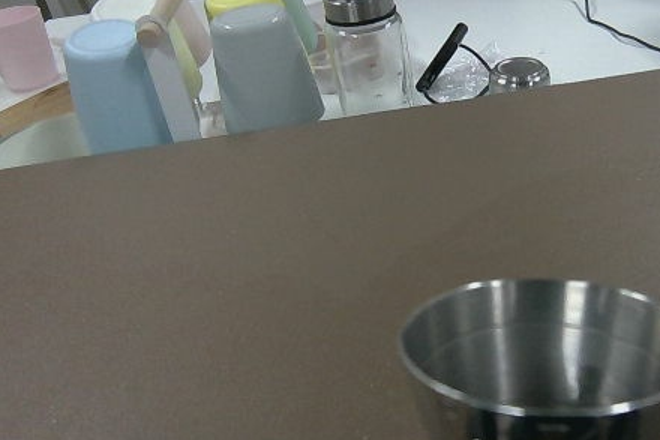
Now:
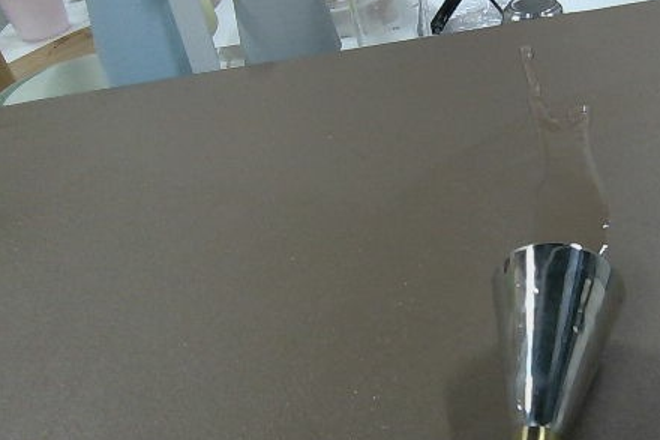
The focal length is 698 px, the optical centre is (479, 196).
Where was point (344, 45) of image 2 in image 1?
[326, 111]
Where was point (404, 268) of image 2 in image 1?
[371, 366]
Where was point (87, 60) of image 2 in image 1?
[71, 118]
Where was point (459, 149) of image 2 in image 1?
[435, 232]
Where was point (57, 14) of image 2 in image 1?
[46, 64]
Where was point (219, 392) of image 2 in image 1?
out of view
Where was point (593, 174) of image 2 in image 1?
[569, 264]
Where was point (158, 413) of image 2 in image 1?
out of view
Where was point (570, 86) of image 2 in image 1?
[550, 165]
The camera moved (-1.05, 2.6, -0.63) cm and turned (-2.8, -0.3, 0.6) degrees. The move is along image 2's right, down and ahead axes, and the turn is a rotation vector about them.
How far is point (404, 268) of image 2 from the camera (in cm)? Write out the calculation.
Same point in image 1: (371, 366)
Lens distortion: small
Corrected for the turn = (371, 366) rotated by (2.8, 0.3, -0.6) degrees = (377, 331)
Parallax in y = 331 − 268 = 63 px
Pixels from centre = 331 − 196 = 135 px
Depth = (focal length × move down − pixels from centre × move ahead) ÷ parallax = (698 × 2.6 − 135 × (-0.63)) ÷ 63 = (1814.8 − (-85.05)) ÷ 63 = 1899.85 ÷ 63 = 30.2 cm
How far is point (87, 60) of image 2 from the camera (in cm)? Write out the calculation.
Same point in image 1: (71, 118)
Lens distortion: small
Corrected for the turn = (71, 118) rotated by (2.8, 0.3, -0.6) degrees = (72, 88)
Parallax in y = 88 − 60 = 28 px
Pixels from centre = 88 − 196 = -108 px
Depth = (focal length × move down − pixels from centre × move ahead) ÷ parallax = (698 × 2.6 − (-108) × (-0.63)) ÷ 28 = (1814.8 − 68.04) ÷ 28 = 1746.76 ÷ 28 = 62.4 cm
